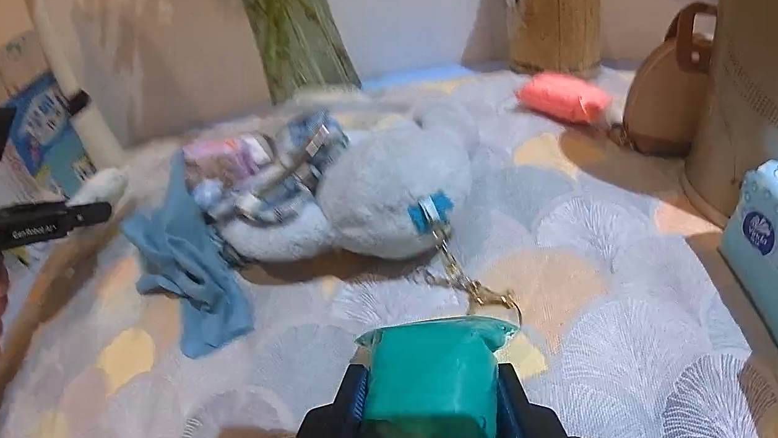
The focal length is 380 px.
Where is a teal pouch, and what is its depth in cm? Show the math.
Pixel: (431, 383)
Endpoints: (363, 410), (496, 396)
Apparent span = sqrt((496 - 363)^2 + (410 - 396)^2) = 134 px
Actual span ≈ 3.7 cm
Distance from the camera = focal length * actual span / apparent span = 380 * 3.7 / 134 = 10.5 cm
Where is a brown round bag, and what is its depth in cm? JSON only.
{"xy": [669, 98], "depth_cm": 17.2}
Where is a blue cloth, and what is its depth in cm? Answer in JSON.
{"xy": [194, 266], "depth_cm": 15.8}
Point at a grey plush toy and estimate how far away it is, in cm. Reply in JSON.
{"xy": [398, 191], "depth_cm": 13.7}
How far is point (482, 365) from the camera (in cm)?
10.8
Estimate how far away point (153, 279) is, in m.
0.189
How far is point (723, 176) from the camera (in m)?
0.147
